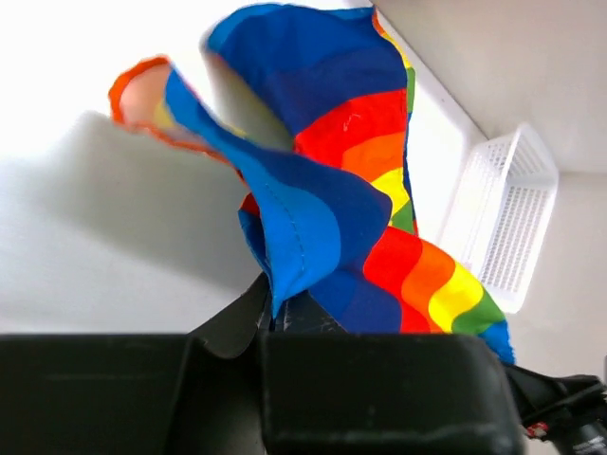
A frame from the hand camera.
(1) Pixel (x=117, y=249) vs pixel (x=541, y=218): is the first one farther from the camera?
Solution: no
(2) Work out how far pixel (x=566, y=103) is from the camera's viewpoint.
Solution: 59.6cm
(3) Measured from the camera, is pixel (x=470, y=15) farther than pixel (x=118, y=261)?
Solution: yes
